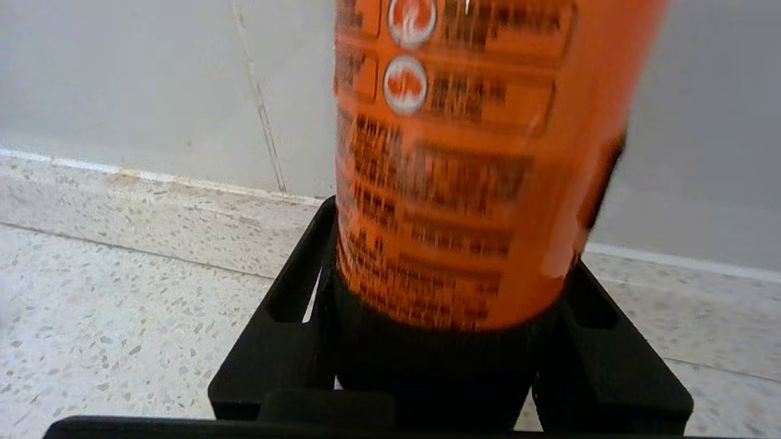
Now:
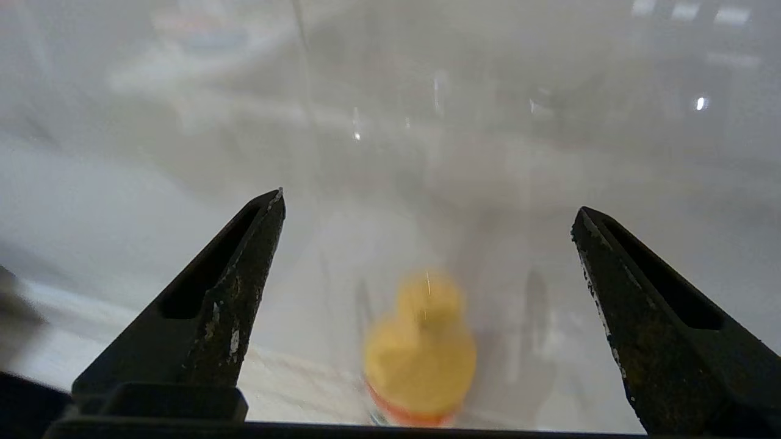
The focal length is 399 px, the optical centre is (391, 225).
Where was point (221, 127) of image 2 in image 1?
out of view
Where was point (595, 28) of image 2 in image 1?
out of view
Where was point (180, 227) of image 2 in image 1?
out of view
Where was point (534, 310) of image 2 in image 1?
out of view
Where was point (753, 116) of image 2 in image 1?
out of view
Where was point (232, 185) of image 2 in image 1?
out of view
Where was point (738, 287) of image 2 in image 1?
out of view
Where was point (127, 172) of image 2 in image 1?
out of view
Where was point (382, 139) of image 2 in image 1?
out of view
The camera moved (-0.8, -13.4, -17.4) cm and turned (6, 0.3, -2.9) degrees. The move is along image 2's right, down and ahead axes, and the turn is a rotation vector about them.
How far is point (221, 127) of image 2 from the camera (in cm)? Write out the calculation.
In image 1: out of view, so can't triangulate
Depth by eye ≈ 25.5 cm
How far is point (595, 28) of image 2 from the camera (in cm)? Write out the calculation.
In image 1: out of view, so can't triangulate
Depth by eye ≈ 17.6 cm
